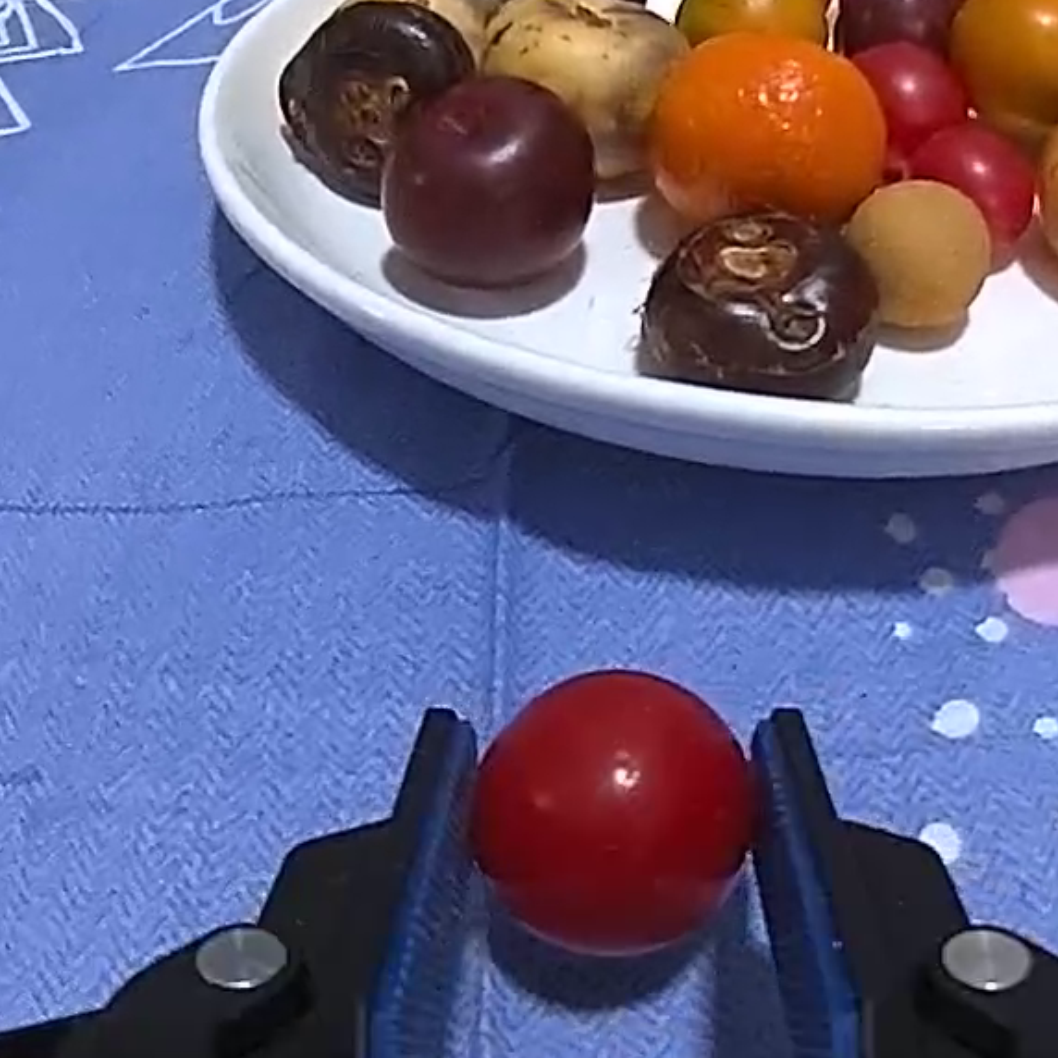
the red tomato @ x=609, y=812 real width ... 2.8 centimeters
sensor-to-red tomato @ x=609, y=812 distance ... 10.6 centimeters
